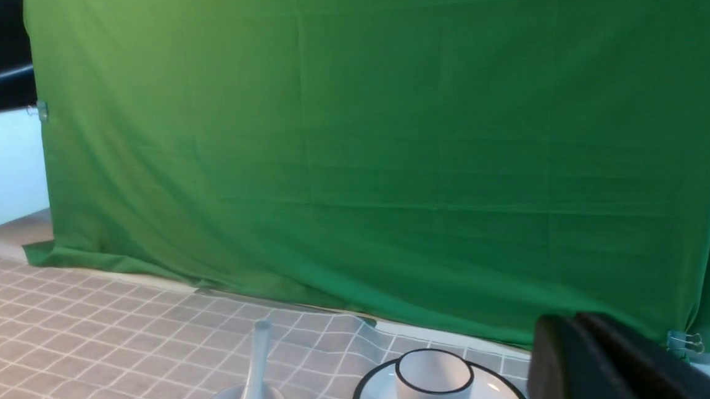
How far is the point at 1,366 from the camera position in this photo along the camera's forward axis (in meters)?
0.695

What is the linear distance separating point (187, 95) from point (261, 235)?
236 mm

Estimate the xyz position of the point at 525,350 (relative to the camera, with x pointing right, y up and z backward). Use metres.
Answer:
(0.225, -0.199, -0.730)

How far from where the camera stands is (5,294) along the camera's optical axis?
874mm

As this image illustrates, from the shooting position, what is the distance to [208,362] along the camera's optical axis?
702mm

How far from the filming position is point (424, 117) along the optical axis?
0.721 m

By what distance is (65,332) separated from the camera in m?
0.771

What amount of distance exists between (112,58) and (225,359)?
1.652ft

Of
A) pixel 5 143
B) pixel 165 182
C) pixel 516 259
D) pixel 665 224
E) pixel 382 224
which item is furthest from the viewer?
pixel 5 143

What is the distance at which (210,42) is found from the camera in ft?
2.652

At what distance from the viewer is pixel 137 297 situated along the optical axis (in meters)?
0.865

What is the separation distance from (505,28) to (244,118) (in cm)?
38.4

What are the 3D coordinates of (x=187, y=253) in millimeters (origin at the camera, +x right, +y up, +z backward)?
(-271, -88, -916)

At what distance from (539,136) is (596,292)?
0.692ft

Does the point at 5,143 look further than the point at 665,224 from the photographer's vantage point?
Yes

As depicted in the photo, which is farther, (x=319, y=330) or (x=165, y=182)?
(x=165, y=182)

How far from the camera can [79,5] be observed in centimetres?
89.9

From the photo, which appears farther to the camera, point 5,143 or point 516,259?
point 5,143

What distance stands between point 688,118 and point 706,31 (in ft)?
0.297

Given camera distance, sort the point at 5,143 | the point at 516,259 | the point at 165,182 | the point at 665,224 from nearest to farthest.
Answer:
the point at 665,224 → the point at 516,259 → the point at 165,182 → the point at 5,143

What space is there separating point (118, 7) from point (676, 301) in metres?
0.869

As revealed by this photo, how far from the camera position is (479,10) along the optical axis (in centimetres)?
66.1

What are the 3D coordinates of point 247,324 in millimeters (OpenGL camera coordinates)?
(-150, -176, -787)
